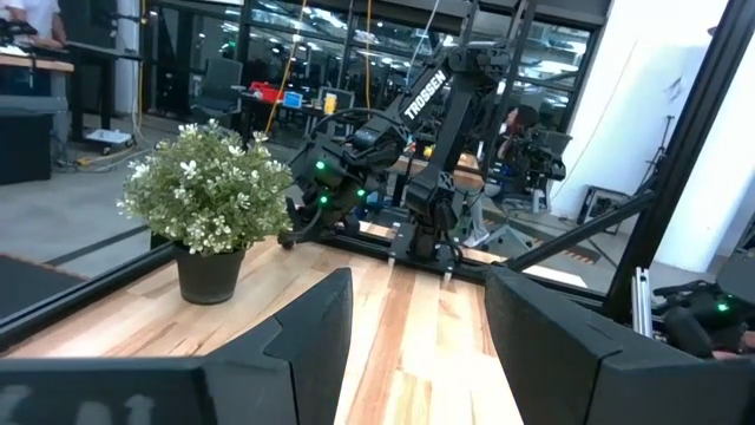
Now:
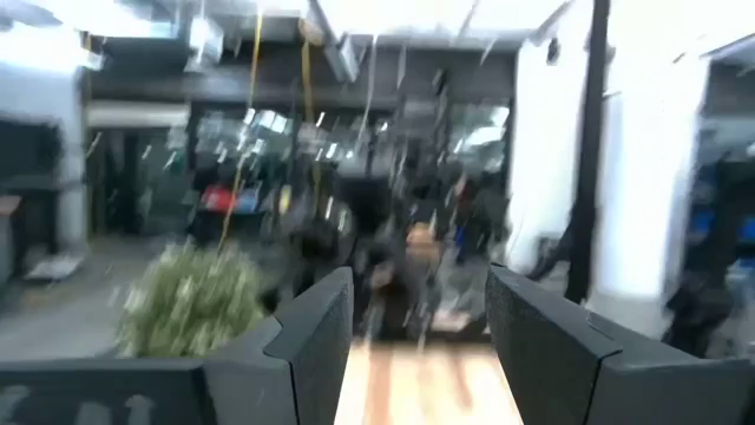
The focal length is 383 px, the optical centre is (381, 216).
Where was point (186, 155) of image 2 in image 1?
[239, 41]
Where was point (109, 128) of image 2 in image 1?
[164, 2]
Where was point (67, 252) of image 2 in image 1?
[121, 123]
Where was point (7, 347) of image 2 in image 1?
[68, 202]
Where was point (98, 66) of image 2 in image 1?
out of view
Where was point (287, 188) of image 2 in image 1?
[333, 91]
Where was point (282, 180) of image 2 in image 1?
[333, 80]
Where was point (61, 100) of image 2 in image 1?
out of view
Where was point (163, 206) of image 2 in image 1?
[213, 91]
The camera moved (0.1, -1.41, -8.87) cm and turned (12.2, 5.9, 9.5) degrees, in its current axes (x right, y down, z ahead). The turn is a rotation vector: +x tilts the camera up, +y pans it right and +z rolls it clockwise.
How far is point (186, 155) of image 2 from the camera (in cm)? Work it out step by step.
Match in image 1: (239, 41)
Lens distortion: small
Without the rotation = (239, 41) rotated by (-12.2, -5.9, -9.5) degrees = (183, 154)
Shift in x = 183 - 186 = -3 px, too small to triangulate
Depth ≈ 455.2 cm
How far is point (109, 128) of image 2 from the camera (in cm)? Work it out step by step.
Match in image 1: (164, 2)
Lens distortion: small
Without the rotation = (164, 2) rotated by (-12.2, -5.9, -9.5) degrees = (103, 128)
Shift in x = 103 - 109 = -6 px, too small to triangulate
Depth ≈ 450.6 cm
